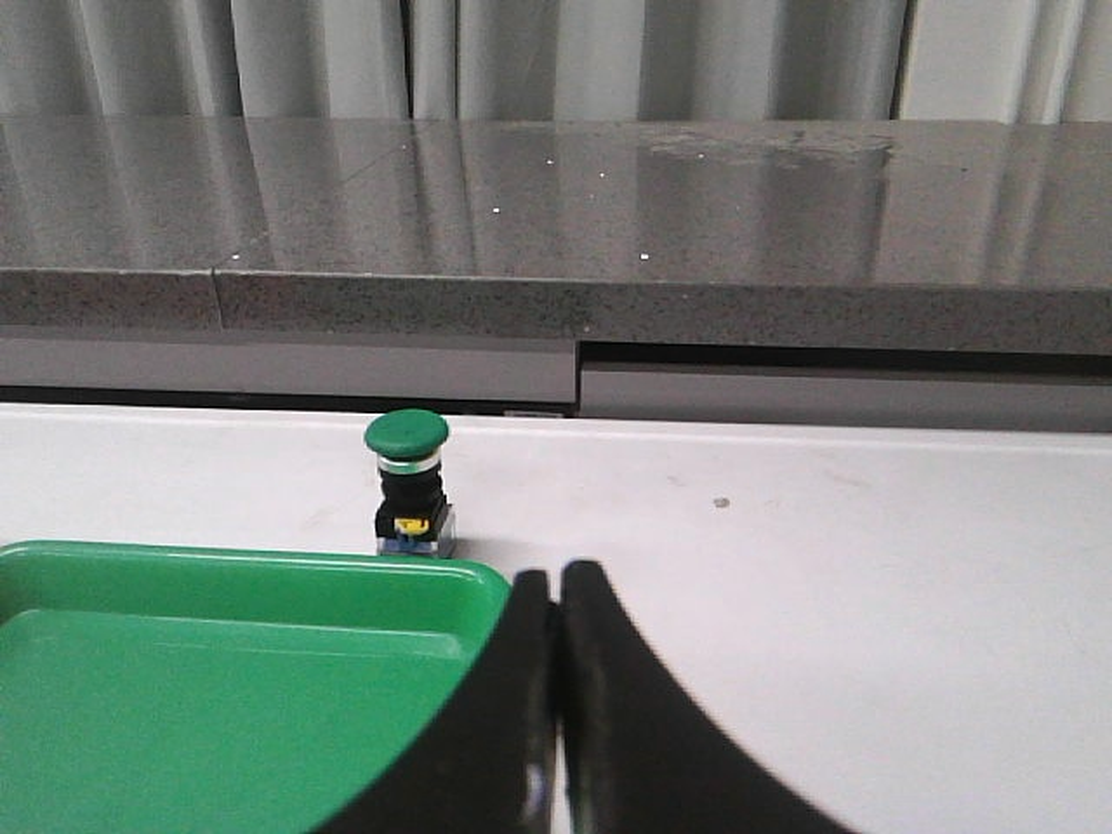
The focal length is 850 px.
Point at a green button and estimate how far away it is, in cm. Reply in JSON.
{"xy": [410, 483], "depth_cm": 38.8}
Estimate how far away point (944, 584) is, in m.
0.410
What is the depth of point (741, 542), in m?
0.439
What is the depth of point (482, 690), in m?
0.082
